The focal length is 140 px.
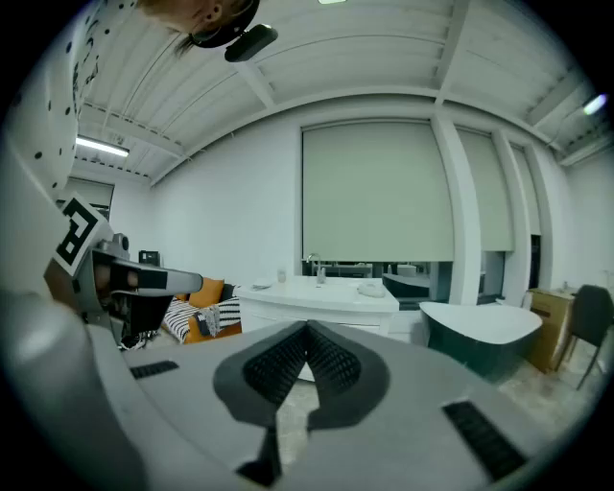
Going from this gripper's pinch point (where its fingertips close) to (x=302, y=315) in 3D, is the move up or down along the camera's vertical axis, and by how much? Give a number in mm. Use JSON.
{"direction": "down", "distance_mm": 350}

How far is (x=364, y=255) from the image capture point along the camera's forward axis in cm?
135.3

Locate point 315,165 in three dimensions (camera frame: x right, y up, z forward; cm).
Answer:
(8.8, 93.0, 148.4)

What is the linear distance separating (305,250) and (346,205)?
2.055 ft

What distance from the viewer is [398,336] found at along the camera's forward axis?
108.4 centimetres

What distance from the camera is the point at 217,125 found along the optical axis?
1469 millimetres

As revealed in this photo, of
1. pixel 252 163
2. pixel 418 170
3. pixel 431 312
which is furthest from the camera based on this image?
pixel 252 163

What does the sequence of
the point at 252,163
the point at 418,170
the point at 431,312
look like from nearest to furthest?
the point at 431,312 → the point at 418,170 → the point at 252,163

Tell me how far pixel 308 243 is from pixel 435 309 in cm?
132.1

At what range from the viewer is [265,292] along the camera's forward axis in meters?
1.023

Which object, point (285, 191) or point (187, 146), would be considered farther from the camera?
point (187, 146)

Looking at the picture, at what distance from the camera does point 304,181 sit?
59.80 inches

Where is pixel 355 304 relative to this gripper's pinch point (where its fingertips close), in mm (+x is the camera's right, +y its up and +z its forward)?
(262, -241, 614)

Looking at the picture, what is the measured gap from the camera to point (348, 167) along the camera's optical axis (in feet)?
4.540

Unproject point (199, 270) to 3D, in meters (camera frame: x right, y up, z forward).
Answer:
(-1.520, -0.310, 1.760)

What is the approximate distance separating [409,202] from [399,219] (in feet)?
0.657

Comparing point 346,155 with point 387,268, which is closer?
point 346,155

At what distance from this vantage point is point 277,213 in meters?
1.410

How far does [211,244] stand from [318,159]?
1662 mm

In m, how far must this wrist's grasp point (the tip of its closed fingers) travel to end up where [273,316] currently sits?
0.898

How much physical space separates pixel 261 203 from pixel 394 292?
205.5cm

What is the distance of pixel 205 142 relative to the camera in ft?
5.354

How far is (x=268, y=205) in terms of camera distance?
4.730 feet

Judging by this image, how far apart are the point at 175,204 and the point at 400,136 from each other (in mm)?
3524

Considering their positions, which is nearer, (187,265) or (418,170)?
(418,170)

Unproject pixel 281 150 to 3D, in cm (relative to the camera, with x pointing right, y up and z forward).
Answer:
(-28.3, 109.5, 141.5)

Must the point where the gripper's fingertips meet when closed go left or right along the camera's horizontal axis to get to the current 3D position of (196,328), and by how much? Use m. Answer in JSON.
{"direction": "left", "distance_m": 0.859}
